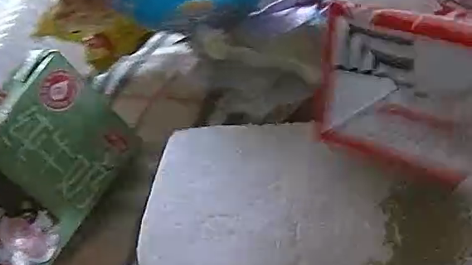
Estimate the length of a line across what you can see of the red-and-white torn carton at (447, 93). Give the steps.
Physical size ≈ 3.5 cm
Edges: (438, 178), (457, 11)
Apparent size = √((457 - 438)² + (178 - 11)²) = 168 px
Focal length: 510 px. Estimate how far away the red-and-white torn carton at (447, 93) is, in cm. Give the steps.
Distance = focal length × physical size / apparent size = 510 × 3.5 / 168 = 10.6 cm
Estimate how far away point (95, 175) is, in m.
0.17
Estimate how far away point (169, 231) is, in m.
0.12
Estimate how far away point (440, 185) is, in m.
0.11
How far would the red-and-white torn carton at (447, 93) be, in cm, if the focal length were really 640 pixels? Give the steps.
Distance = focal length × physical size / apparent size = 640 × 3.5 / 168 = 13.3 cm
